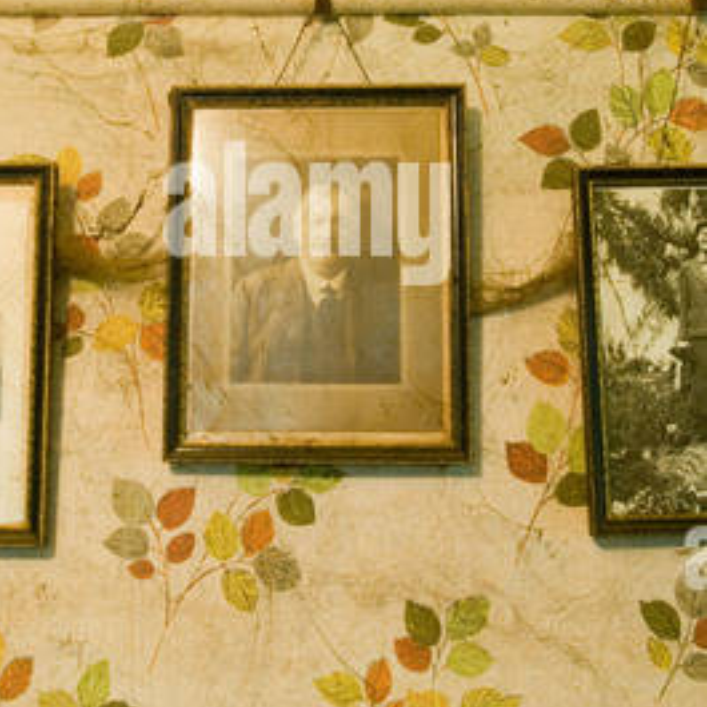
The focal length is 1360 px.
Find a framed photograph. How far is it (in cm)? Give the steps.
Pixel: (318, 276)
Edges: (318, 89), (318, 462)
Span in pixels = 462 - 89 = 373 px
Actual span ≈ 43.0 cm
Distance = focal length * actual span / span in pixels = 1360 * 43.0 / 373 = 156.8 cm
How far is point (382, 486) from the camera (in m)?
1.56
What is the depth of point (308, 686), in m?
1.53
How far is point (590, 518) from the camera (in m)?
1.53
